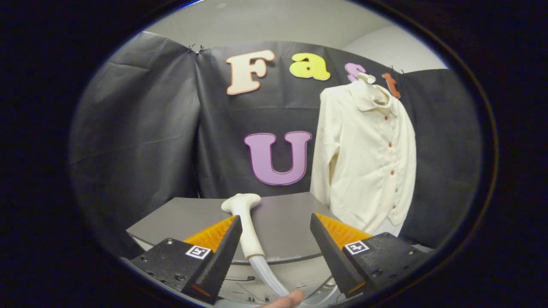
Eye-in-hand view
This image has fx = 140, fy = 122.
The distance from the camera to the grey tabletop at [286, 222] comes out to 28.9 cm.
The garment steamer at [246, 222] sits 23.1 cm from the camera.
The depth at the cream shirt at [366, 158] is 32.0 cm.
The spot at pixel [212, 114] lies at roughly 55.9 cm from the camera.
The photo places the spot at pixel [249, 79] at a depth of 55.5 cm.
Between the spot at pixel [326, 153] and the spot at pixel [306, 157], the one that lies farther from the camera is the spot at pixel [306, 157].
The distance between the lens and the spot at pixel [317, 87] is 60.3 cm.
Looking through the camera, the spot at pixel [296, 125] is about 63.5 cm away.
